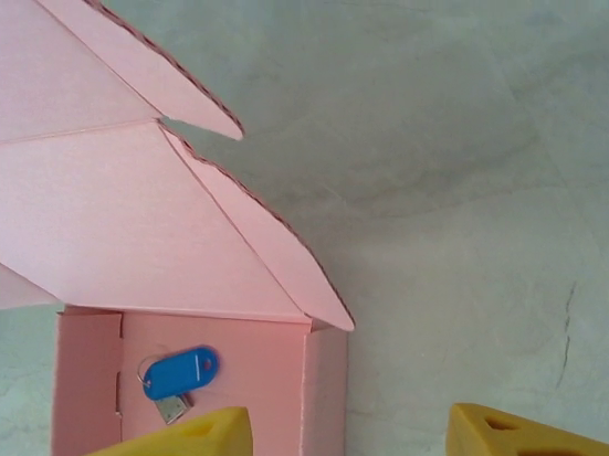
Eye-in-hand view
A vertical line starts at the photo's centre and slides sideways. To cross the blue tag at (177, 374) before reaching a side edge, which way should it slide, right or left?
Left
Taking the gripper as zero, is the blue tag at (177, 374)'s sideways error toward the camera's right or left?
Left
